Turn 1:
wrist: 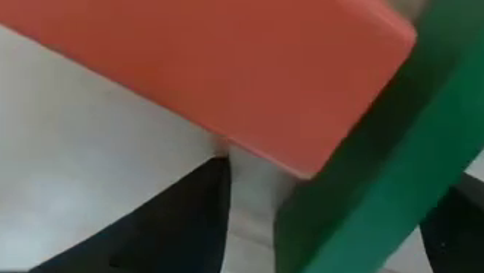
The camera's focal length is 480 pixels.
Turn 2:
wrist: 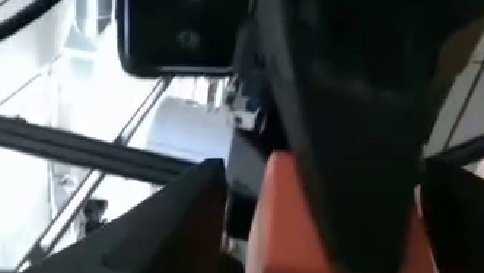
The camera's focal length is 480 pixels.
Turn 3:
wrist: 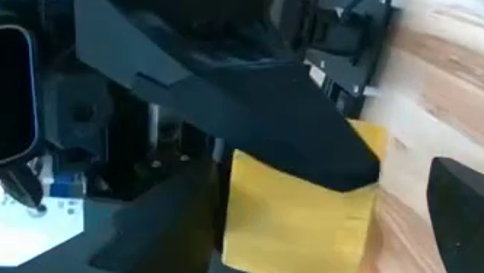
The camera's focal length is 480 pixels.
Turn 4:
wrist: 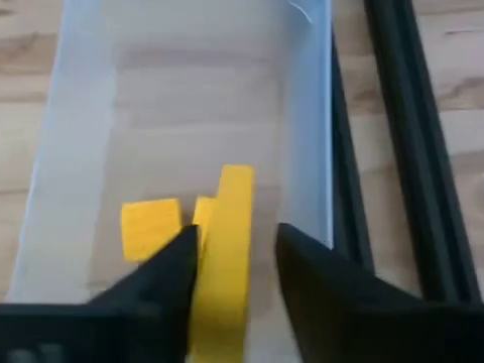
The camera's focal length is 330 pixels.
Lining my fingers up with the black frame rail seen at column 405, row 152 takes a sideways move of four inches to the right.
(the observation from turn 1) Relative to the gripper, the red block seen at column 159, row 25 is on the left.
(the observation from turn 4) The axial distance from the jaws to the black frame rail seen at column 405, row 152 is four inches.
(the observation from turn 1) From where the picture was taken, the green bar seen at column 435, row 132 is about three inches away.
